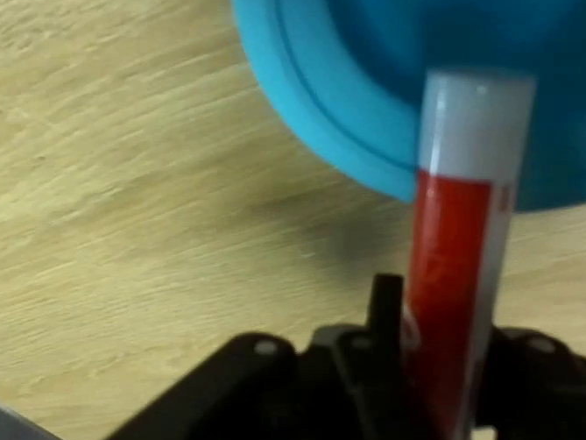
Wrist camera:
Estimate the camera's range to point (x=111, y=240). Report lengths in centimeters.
25.2 centimeters.
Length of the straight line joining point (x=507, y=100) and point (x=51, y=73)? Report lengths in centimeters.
14.1 centimeters.
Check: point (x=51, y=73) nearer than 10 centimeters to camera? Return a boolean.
False
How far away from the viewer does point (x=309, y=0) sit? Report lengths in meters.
0.109 meters.
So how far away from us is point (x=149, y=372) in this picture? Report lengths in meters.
0.331 meters.
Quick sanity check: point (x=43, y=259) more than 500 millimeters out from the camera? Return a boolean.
False
